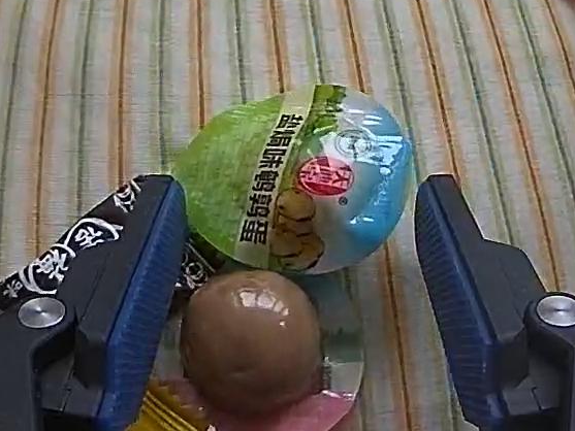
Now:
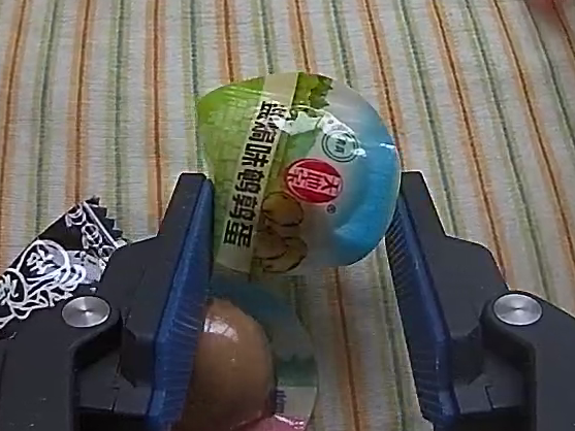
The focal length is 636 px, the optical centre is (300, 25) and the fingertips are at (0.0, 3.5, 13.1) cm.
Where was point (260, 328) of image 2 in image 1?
[308, 301]
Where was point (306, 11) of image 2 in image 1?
out of view
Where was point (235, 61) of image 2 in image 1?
[281, 35]
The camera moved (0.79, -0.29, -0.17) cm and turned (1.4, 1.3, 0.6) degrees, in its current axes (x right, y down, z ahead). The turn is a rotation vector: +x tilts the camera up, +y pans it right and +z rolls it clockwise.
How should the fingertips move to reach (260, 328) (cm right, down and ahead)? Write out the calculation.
Match in image 1: (308, 301)
Lens distortion: too large to triangulate
Depth ≈ 11.1 cm
Right of the camera ≈ -0.8 cm
Down from the camera ≈ 5.8 cm
From the fingertips = (right, down, depth) - fingertips = (-0.8, 5.8, 11.1) - (0.0, 3.5, 13.1) = (-0.8, 2.3, -2.0) cm
If I closed now, would that point be between the fingertips? maybe
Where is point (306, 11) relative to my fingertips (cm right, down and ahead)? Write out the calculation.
Match in image 1: out of view, so can't triangulate
Depth ≈ 16.7 cm
Right of the camera = (x - centre x) · depth / focal length = (306 - 300) · 16.7 / 636 = 0.2 cm
Down from the camera = (y - centre y) · depth / focal length = (11 - 25) · 16.7 / 636 = -0.4 cm
From the fingertips = (right, down, depth) - fingertips = (0.2, -0.4, 16.7) - (0.0, 3.5, 13.1) = (0.2, -3.9, 3.6) cm
If I closed now, would that point be between the fingertips? no
